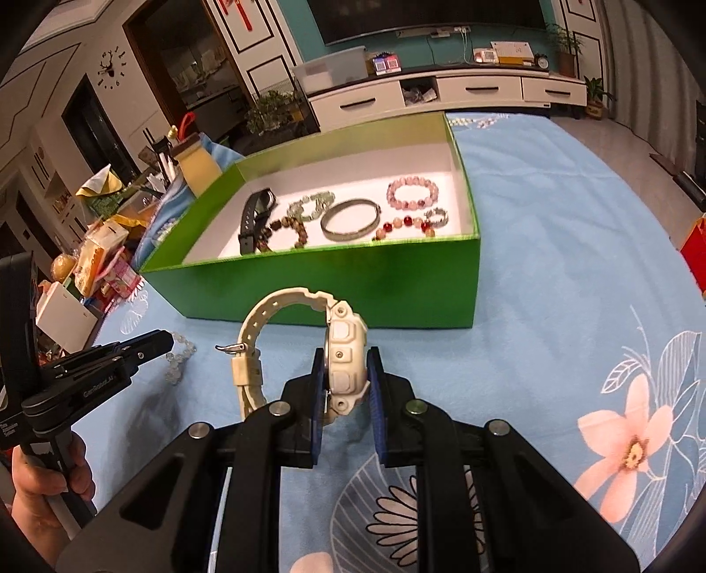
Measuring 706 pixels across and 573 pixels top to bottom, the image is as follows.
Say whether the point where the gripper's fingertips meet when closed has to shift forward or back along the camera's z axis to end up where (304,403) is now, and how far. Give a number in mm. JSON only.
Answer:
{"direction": "back", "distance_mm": 47}

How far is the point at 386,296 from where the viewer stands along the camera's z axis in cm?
14.8

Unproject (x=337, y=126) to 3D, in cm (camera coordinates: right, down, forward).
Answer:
(-7.9, -109.8, 162.5)

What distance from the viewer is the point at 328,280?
0.481 feet

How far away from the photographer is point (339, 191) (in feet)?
1.021

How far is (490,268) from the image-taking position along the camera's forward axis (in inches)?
7.09

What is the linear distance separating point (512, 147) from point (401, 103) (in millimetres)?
1535

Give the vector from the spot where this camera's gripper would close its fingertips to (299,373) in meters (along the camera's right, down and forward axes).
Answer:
(-0.034, 0.022, 0.045)

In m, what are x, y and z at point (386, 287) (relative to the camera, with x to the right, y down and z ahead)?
(0.020, 0.000, 0.141)

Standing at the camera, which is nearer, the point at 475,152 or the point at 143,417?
the point at 143,417

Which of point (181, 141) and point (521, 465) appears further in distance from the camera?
point (181, 141)

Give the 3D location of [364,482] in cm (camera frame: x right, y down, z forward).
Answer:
(0.8, 10.5, 11.7)

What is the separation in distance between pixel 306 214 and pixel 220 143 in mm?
3227

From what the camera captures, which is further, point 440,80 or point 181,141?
point 440,80

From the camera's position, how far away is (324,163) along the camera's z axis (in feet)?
0.991

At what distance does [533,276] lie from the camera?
16.3 cm

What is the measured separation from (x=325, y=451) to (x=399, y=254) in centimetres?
11.6

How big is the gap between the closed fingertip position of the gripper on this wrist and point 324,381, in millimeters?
29

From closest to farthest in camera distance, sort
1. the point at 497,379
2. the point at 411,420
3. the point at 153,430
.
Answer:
the point at 411,420 < the point at 497,379 < the point at 153,430

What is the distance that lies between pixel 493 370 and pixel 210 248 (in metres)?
0.307

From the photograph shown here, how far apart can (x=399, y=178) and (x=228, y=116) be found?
3700 millimetres

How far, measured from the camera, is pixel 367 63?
4.355 feet

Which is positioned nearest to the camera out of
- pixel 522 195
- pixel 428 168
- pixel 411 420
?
pixel 411 420

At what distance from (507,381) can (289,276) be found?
0.456 ft

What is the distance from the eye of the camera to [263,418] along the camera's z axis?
7.1cm

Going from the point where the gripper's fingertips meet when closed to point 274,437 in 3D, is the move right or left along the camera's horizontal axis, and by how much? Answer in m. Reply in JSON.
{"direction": "left", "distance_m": 0.022}

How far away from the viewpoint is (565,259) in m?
0.161
